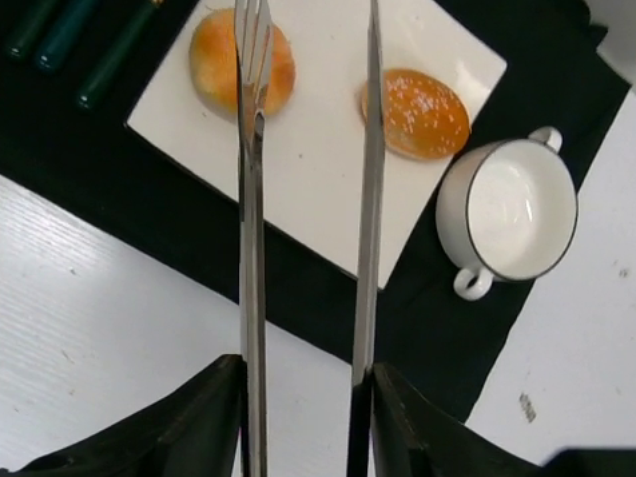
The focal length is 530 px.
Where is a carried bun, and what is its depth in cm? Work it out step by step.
Position in the image: (426, 120)
Edges: (426, 75), (426, 159)
Size in pixels = 159 - 75 = 84 px
Physical size ≈ 5.6 cm
Depth = focal length * physical size / size in pixels = 530 * 5.6 / 84 = 35.3 cm
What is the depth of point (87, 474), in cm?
6.7
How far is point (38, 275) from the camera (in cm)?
33.6
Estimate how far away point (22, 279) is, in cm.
33.3
